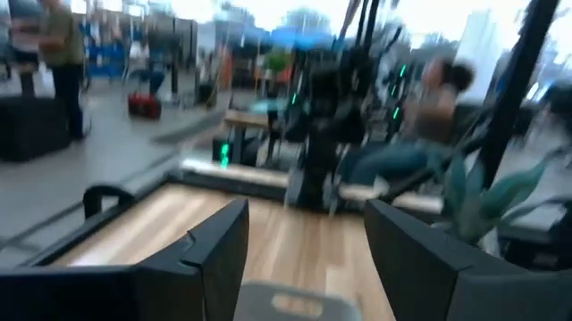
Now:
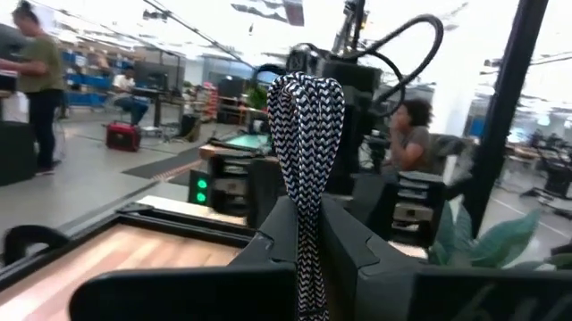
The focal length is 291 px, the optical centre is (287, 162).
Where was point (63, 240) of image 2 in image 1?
[130, 196]
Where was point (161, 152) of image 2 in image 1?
[181, 120]
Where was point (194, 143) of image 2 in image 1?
[212, 109]
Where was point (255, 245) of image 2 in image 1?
on the gripper
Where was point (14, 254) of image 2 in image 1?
[92, 208]
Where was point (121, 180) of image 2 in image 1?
[147, 148]
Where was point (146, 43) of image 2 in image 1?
[157, 10]
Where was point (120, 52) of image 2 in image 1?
[132, 21]
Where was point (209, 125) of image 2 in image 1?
[226, 91]
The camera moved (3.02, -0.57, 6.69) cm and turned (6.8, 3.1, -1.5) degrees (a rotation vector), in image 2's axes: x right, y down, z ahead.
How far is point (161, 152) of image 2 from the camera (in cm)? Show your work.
Match in image 1: (181, 120)
Lens distortion: small
With the camera's turn undone = (181, 120) rotated by (-6.8, -3.1, 1.5) degrees = (165, 151)
Shift in x = 165 − 161 = 4 px, too small to triangulate
Estimated depth ≈ 450.2 cm
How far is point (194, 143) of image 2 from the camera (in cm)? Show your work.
Match in image 1: (212, 109)
Lens distortion: small
With the camera's turn undone = (212, 109) rotated by (-6.8, -3.1, 1.5) degrees = (197, 141)
Shift in x = 197 − 194 = 3 px, too small to triangulate
Estimated depth ≈ 511.2 cm
